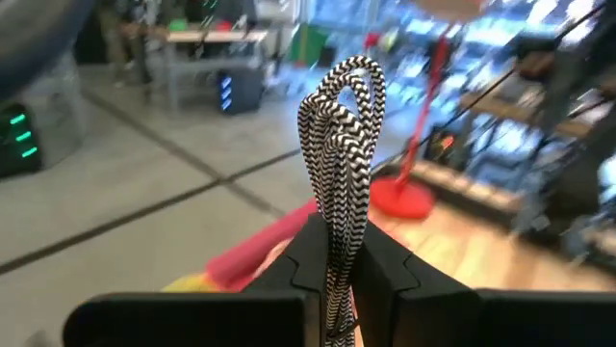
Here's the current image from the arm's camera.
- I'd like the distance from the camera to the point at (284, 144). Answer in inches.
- 122.9 in.
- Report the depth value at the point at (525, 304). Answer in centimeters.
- 3.5 cm.
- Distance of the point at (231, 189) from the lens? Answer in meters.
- 2.275 m.
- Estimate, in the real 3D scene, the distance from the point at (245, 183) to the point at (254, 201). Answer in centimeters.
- 25.1 cm.
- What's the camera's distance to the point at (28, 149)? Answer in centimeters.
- 208.9 cm.
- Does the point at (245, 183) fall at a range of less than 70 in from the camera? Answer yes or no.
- No.
